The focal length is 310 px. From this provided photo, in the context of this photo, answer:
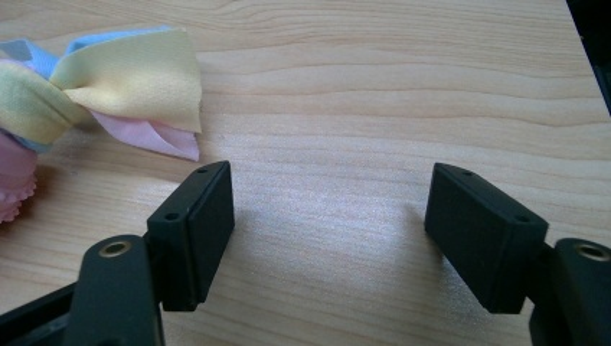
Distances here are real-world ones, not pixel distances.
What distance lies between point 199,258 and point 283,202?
0.047 meters

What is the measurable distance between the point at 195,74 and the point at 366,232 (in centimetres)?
7.5

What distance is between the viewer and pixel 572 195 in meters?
0.110

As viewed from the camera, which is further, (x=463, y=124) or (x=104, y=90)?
(x=463, y=124)

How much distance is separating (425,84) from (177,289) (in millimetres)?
122

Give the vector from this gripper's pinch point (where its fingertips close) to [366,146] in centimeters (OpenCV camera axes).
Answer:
(1.5, -1.7, 0.7)

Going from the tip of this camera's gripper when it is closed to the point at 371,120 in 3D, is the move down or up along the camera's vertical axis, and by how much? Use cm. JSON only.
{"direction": "up", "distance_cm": 2.7}

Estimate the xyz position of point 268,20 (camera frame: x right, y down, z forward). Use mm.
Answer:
(-18, -75, 154)

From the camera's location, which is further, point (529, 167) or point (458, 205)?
point (529, 167)

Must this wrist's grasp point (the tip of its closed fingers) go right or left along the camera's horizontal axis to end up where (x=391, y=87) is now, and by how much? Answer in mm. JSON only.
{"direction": "right", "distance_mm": 28}

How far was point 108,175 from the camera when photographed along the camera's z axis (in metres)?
0.113

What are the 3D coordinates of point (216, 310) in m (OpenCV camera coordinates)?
(-0.026, 0.041, 0.092)

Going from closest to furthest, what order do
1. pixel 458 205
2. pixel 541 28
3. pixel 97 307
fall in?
pixel 97 307, pixel 458 205, pixel 541 28

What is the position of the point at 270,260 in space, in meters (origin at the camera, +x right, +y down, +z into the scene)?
(-0.011, 0.028, 0.099)

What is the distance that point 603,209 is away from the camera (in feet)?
0.351

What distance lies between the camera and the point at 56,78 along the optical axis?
93 millimetres

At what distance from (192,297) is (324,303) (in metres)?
0.043

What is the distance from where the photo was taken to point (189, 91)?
99 mm

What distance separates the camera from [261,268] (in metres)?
0.098

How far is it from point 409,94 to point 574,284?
0.096 metres

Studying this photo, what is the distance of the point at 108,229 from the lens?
0.339 feet

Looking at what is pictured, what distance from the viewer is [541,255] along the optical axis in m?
0.062

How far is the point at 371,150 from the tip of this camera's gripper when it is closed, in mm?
23

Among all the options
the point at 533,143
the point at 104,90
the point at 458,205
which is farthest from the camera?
the point at 533,143

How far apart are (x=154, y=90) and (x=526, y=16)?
177mm

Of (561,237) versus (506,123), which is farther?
(506,123)

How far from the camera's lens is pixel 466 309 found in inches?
3.63
